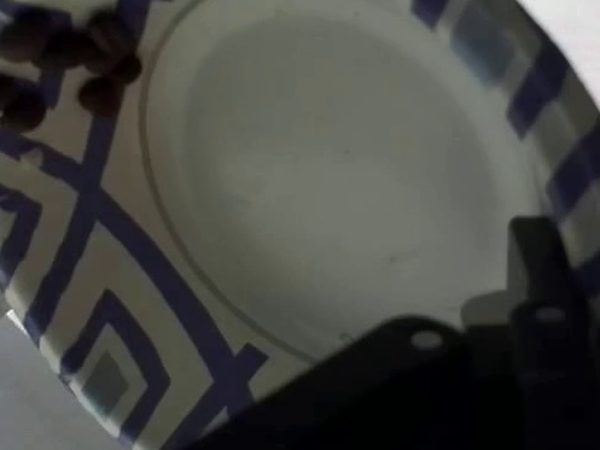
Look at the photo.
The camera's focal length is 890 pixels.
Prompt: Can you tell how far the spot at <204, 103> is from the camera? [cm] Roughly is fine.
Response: Around 21 cm

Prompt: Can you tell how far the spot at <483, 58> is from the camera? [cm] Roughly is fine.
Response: Around 13 cm

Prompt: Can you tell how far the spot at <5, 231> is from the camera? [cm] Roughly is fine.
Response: Around 22 cm

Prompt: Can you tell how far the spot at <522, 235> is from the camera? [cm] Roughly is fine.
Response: Around 16 cm

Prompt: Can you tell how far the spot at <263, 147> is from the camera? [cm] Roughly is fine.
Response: Around 21 cm

